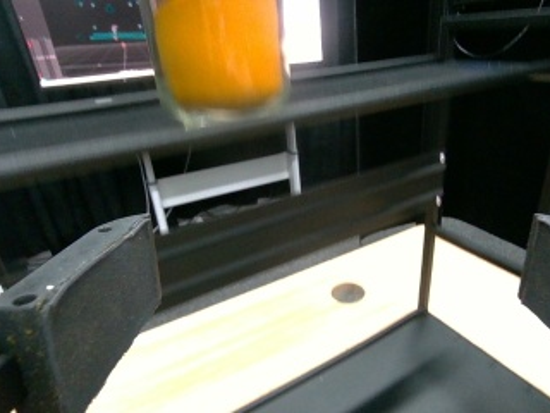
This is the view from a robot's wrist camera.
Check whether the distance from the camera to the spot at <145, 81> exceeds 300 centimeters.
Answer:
no
